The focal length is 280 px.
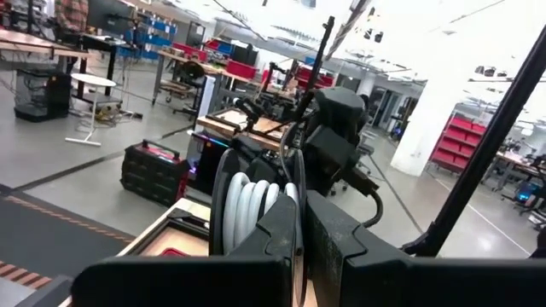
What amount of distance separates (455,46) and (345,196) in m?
3.209

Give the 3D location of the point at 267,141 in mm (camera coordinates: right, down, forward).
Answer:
(-60, -122, 2323)

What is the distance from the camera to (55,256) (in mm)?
1566

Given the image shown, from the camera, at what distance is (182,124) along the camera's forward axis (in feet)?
16.228

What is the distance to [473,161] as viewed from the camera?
2.203ft

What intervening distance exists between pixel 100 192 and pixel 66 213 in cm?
38.3

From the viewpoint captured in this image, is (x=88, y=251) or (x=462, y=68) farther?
(x=462, y=68)

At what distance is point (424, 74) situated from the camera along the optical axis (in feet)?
16.506

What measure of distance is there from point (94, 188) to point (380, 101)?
4887 millimetres

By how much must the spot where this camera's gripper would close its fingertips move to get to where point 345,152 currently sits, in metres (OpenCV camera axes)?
(0.066, -0.023, 0.188)

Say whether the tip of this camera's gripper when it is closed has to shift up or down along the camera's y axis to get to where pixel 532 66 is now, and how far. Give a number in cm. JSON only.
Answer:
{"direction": "up", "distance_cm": 21.4}

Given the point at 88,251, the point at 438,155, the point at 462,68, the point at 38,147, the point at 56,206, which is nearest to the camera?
the point at 88,251

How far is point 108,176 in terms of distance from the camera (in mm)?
2583

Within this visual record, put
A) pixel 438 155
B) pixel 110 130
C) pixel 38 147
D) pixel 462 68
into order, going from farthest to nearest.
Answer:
pixel 438 155 → pixel 462 68 → pixel 110 130 → pixel 38 147

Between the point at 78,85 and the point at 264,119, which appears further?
the point at 78,85

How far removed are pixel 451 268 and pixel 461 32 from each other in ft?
18.968

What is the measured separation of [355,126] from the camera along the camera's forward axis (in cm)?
33.8

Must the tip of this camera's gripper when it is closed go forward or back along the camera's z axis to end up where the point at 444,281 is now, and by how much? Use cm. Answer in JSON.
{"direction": "back", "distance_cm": 7.5}

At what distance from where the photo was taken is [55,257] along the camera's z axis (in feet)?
5.098

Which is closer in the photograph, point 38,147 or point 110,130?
point 38,147

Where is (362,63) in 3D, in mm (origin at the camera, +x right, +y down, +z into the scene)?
(1663, -1753, 5229)

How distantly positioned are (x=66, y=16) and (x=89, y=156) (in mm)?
1958

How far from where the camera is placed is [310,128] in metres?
0.350

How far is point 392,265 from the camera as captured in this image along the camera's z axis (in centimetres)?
4.2

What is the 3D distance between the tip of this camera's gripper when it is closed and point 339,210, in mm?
28

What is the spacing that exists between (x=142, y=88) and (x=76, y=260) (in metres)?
4.717

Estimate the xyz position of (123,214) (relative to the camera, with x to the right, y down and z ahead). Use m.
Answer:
(-1.169, 0.454, 2.117)
